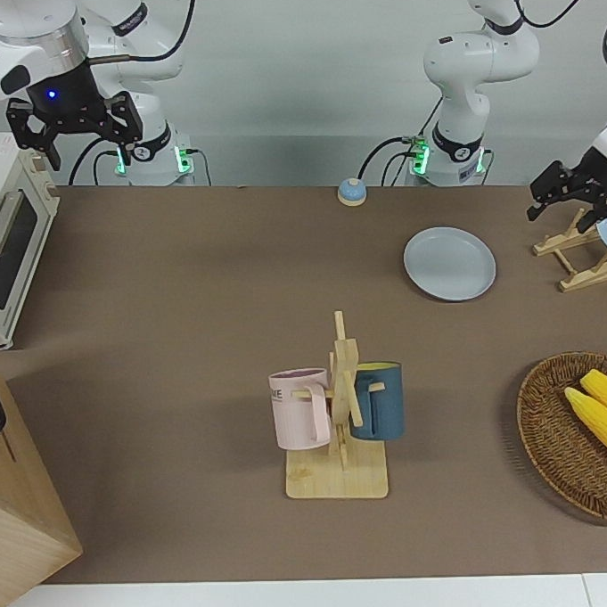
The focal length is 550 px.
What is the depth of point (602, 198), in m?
0.81
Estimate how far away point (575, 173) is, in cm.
80.0
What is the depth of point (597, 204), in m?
0.83
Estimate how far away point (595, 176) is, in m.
0.77
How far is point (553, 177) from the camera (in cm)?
79.3
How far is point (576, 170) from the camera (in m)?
0.80
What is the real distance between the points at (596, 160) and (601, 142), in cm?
7.0
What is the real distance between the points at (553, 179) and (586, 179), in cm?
4.8
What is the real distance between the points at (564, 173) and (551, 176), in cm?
1.9
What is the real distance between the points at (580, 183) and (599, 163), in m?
0.05
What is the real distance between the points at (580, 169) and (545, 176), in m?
0.05
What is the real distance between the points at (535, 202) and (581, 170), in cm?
8.4
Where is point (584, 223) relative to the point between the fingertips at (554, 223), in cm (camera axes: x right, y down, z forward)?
4.6, 0.0, -0.3
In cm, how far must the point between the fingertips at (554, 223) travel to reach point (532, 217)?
5.1
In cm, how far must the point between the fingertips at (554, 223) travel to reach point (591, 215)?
5.4
